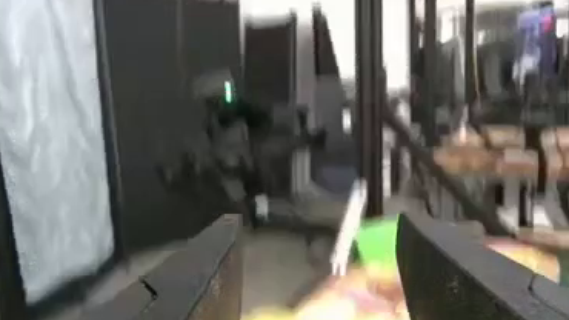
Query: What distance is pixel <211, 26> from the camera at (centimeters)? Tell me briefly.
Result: The depth is 270 cm.
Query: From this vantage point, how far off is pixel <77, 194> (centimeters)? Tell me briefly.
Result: Roughly 215 cm from the viewpoint.
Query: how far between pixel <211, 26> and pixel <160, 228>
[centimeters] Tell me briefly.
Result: I'd say 110 cm.
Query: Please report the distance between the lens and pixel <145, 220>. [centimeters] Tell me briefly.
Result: Looks like 246 cm.
